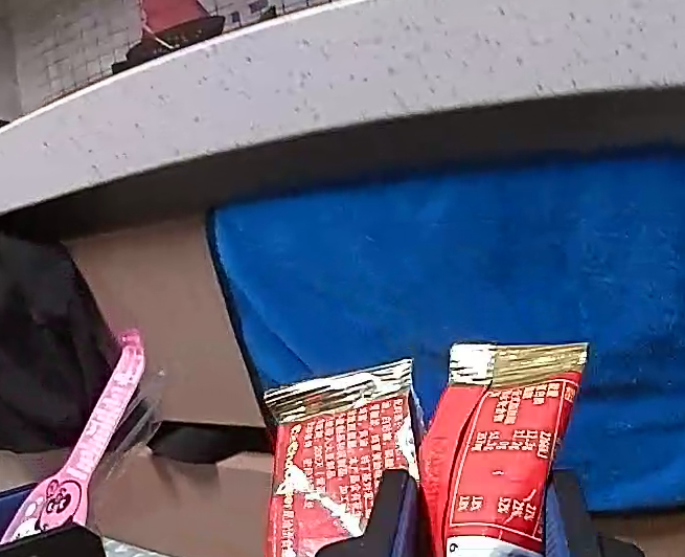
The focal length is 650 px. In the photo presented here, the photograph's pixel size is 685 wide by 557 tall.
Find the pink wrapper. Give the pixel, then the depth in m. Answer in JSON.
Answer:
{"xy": [95, 441], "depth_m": 0.203}

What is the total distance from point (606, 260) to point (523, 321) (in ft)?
0.151

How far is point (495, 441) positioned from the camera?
119 millimetres

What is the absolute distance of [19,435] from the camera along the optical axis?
1.628 ft

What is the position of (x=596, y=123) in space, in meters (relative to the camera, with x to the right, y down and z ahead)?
(0.101, -0.065, 0.243)

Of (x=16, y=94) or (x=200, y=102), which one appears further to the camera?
(x=16, y=94)

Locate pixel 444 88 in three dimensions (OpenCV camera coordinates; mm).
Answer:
(38, -75, 244)

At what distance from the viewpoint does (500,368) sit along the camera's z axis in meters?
0.132

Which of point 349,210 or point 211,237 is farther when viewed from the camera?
point 211,237

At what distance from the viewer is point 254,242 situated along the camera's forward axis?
324 mm

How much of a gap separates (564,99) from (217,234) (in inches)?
7.25

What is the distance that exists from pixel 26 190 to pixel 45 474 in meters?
0.287

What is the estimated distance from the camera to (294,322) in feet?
1.065

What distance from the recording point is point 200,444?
406 mm

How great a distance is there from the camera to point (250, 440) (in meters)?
0.401

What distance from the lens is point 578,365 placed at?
12.4 centimetres

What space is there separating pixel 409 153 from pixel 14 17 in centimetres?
127.7

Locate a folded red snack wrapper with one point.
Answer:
(419, 483)

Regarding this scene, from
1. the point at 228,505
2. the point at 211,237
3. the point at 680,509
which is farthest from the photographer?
the point at 228,505
